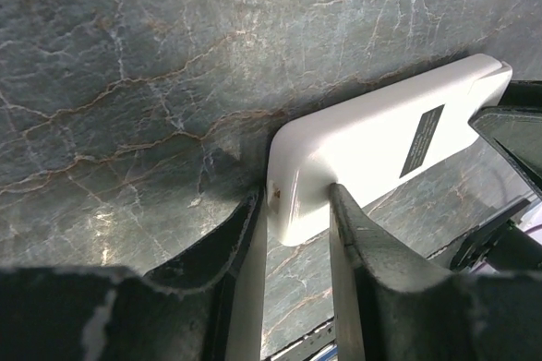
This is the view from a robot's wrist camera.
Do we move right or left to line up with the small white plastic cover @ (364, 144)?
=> It's right for the small white plastic cover.
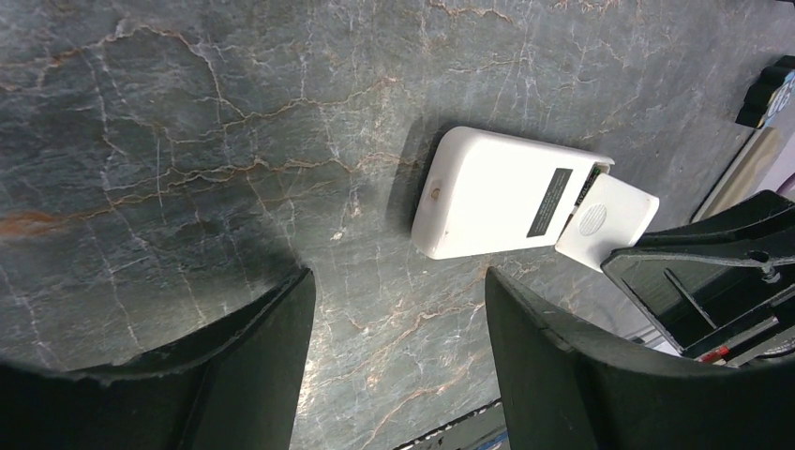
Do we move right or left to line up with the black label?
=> It's right for the black label.
